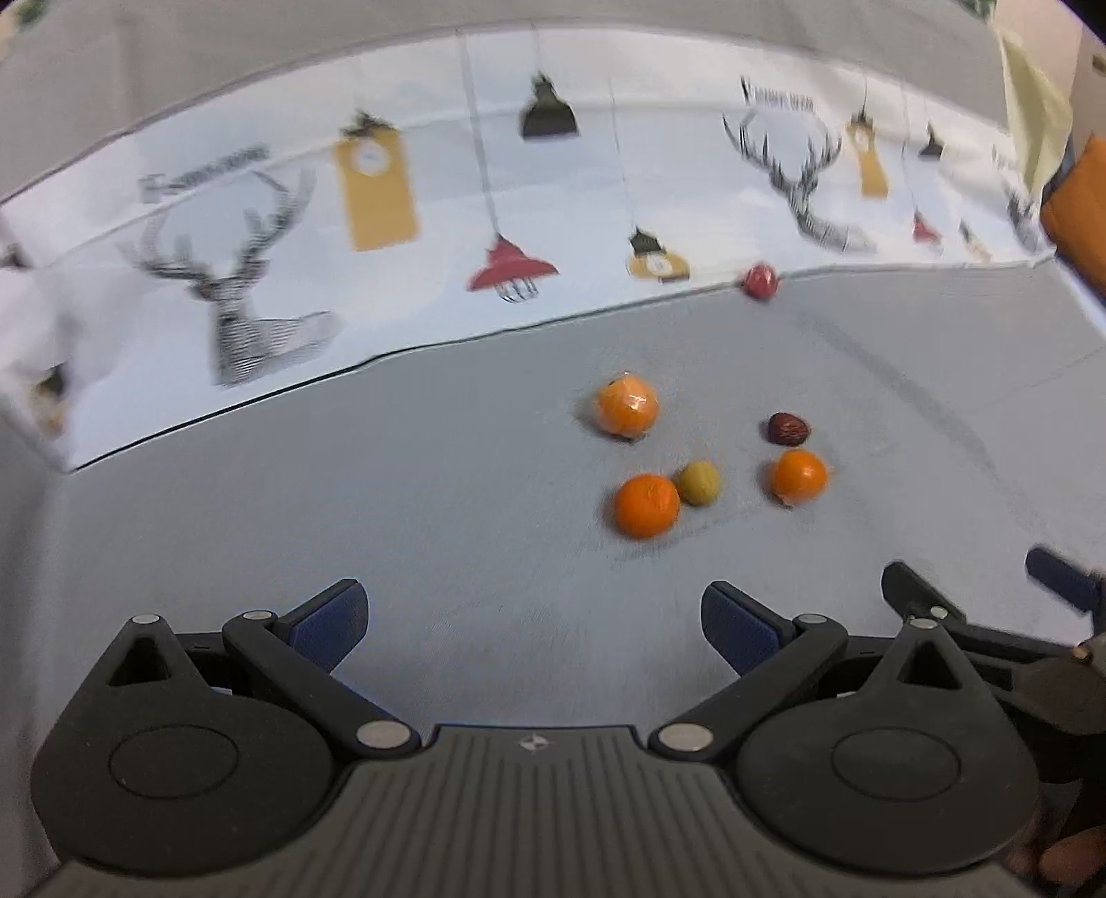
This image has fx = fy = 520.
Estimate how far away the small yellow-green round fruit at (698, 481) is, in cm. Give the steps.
Real size: about 2.8 cm
Opposite edges: (689, 463), (709, 504)
Size in pixels = sqrt((709 - 689)^2 + (504 - 463)^2) = 46 px
Depth = focal length * real size / size in pixels = 520 * 2.8 / 46 = 31.7 cm
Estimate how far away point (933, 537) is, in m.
0.276
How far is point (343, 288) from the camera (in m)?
0.413
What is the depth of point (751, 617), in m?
0.108
